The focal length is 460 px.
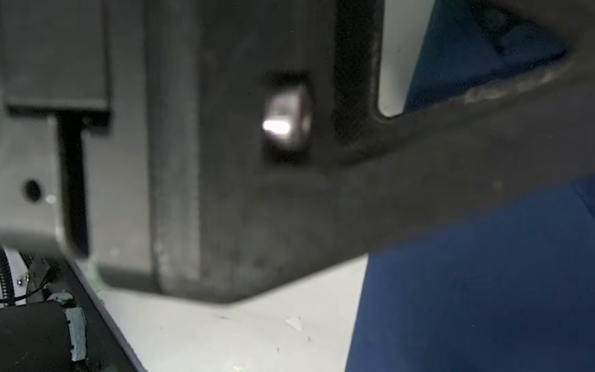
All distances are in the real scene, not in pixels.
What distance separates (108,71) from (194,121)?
1.2cm

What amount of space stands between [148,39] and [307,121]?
0.062 feet

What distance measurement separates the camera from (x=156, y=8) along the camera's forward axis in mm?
47

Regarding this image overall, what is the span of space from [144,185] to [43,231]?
0.69 inches

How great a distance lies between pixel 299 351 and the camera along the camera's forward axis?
0.197 m

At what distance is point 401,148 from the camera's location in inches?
1.98

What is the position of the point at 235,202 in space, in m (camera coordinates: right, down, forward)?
(-0.007, 0.002, 0.050)

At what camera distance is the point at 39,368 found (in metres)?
0.303

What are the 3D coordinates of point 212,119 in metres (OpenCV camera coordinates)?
(-0.009, -0.007, 0.048)

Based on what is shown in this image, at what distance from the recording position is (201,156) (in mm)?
49

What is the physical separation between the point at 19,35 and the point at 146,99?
19mm

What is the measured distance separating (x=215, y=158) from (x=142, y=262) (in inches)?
0.58

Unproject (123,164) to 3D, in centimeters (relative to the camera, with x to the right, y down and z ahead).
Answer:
(-2.0, -0.2, 5.1)

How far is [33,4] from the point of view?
0.171ft

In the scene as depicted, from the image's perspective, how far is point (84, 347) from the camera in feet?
1.059

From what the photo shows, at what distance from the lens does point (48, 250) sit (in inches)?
2.33

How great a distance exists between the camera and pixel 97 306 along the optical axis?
0.332m
